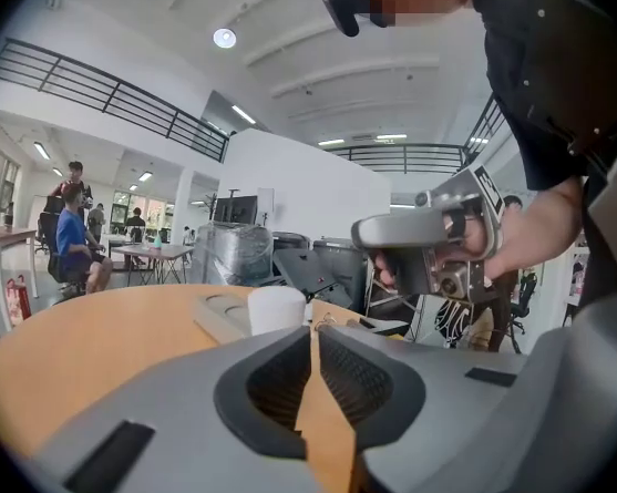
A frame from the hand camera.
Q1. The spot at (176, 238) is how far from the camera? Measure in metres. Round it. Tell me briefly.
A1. The spot at (176, 238) appears at a camera distance of 4.15 metres.

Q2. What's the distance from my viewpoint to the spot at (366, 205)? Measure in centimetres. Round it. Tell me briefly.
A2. The z-distance from the camera to the spot at (366, 205) is 300 centimetres.

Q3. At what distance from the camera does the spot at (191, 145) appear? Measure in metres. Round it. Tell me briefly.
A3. Relative to the camera, the spot at (191, 145) sits at a depth of 4.12 metres.

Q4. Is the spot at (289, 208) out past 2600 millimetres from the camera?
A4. Yep

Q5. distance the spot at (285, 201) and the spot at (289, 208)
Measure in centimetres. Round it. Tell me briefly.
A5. Going straight from the spot at (285, 201) to the spot at (289, 208) covers 24 centimetres.

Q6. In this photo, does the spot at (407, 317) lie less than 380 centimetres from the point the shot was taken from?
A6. Yep

